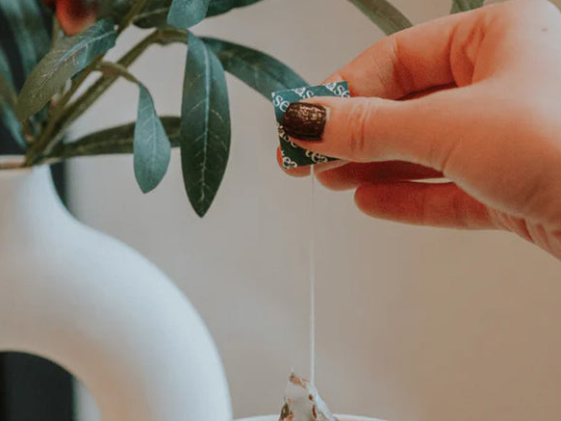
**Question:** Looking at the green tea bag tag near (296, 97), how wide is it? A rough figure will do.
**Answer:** approx. 0.03 m

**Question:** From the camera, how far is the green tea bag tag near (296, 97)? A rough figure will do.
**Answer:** approx. 0.59 m

